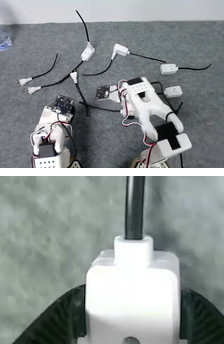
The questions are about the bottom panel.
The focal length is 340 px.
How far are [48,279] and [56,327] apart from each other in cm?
3.3

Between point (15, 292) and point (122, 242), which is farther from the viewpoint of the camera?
point (15, 292)

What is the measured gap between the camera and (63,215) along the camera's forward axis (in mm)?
119

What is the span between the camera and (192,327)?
10.1cm

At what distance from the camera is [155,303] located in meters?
0.10

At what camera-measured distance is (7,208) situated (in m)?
0.12

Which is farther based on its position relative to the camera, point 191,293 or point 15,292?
point 15,292

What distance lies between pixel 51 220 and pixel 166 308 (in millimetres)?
51

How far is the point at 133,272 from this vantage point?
0.10m

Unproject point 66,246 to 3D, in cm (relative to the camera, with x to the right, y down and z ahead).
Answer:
(-1.7, -0.5, 12.5)

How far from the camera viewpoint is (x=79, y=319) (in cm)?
11.2

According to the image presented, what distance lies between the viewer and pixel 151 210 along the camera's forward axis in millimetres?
112

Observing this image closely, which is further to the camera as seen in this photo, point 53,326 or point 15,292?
point 15,292

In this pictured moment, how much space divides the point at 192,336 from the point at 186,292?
22 millimetres

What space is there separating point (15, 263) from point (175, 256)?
0.200 ft

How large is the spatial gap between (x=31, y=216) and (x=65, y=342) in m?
0.05

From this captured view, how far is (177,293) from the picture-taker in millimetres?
103

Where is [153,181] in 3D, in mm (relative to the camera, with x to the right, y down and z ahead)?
(13, -25, 108)

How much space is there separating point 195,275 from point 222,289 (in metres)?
0.01

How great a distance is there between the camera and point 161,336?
10.7 centimetres

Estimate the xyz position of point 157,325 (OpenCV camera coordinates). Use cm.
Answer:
(1.4, 2.1, 10.6)
